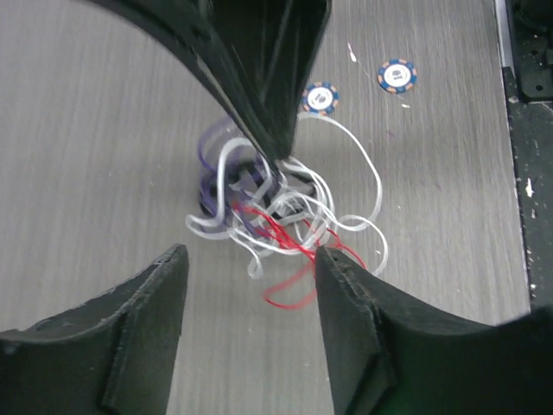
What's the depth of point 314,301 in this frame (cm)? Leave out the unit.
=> 36.5
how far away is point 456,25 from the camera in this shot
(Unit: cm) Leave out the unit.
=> 41.5
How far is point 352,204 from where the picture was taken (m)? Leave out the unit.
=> 0.383
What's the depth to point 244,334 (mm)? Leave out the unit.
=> 368
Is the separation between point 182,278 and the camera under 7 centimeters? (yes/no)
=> no
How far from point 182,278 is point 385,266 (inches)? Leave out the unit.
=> 10.6
